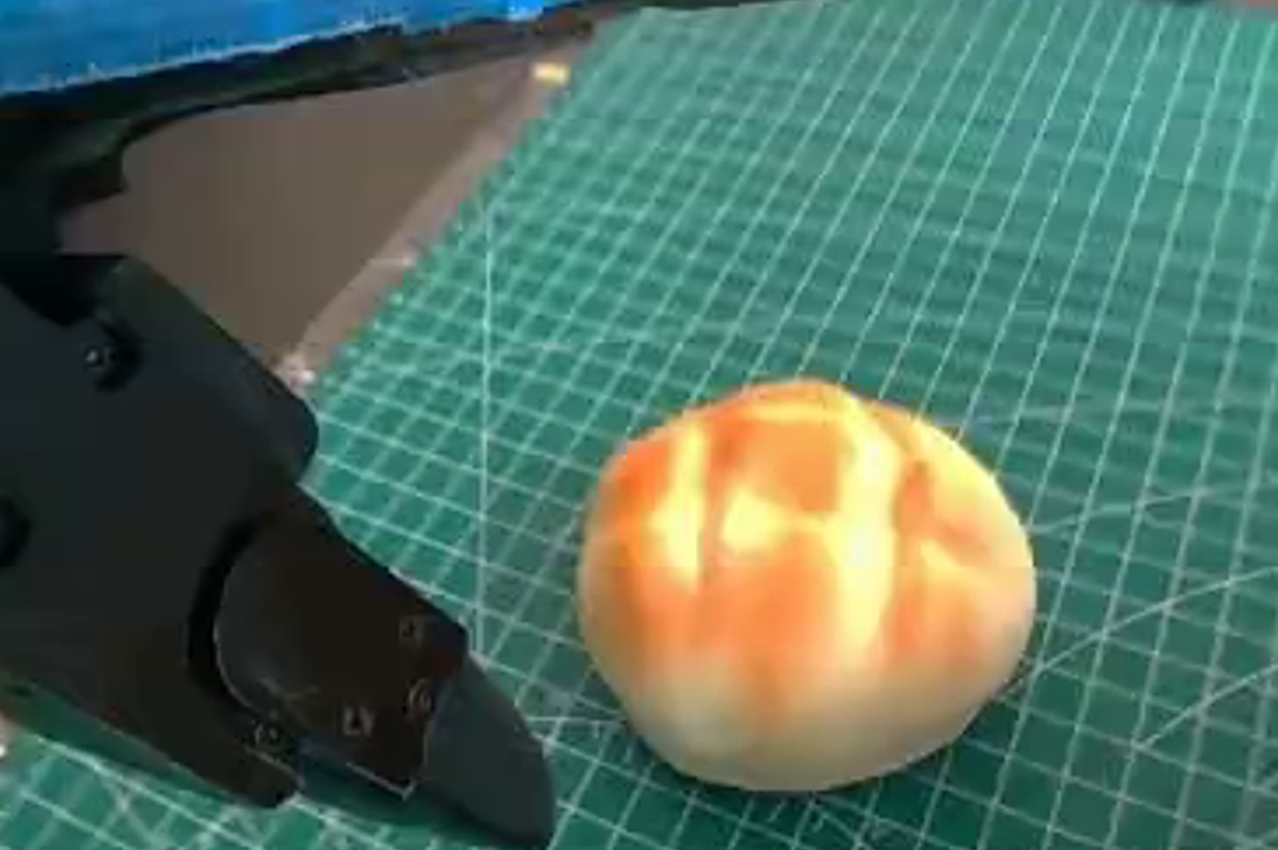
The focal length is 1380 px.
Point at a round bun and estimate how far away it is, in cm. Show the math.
Pixel: (803, 585)
Endpoints: (602, 685), (1000, 486)
Span in the image = sqrt((1000 - 602)^2 + (685 - 486)^2) = 445 px
Physical span: about 7.4 cm
Depth = focal length * physical span / span in the image = 1380 * 7.4 / 445 = 22.9 cm
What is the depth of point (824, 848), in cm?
22.7
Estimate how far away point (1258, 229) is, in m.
0.316
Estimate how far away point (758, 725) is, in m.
0.213
